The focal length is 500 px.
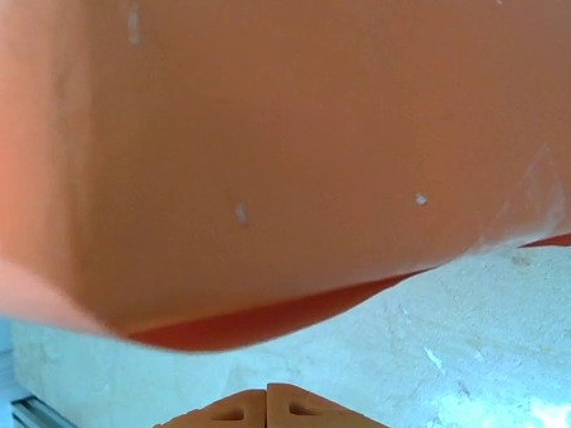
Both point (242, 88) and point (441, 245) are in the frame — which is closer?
point (242, 88)

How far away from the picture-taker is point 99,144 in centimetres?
4.3

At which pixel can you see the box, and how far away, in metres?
(244, 120), 0.053 metres

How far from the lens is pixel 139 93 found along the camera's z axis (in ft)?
0.15

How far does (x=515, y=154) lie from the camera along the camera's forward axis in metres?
0.09

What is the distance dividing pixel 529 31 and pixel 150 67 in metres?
0.09

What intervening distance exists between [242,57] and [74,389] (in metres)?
0.50

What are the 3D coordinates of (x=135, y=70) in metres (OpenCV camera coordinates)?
(-0.014, -0.013, 0.045)

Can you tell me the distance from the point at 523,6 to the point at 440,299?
111mm

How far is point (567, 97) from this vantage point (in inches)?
4.44

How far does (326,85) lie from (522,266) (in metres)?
0.13

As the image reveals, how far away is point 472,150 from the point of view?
8.1 centimetres

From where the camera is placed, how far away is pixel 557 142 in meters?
0.10

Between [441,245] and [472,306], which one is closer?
[441,245]

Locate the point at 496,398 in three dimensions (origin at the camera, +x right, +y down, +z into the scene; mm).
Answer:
(73, 64, 173)

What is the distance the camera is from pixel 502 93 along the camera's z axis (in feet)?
0.30

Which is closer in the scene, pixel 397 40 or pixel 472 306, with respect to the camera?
pixel 397 40

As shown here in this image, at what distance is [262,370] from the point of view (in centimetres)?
26.3
